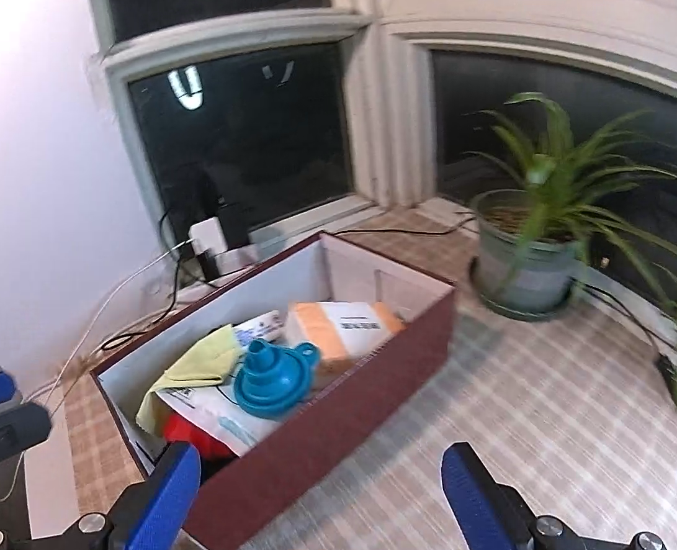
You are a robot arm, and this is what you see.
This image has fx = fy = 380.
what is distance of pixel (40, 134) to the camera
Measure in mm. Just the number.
325

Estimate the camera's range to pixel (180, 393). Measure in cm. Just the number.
28.1

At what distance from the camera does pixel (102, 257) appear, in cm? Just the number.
43.5

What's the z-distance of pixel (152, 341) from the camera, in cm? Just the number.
33.3

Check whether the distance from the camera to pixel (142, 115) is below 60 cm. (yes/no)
yes

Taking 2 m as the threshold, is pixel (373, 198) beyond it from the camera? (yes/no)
no

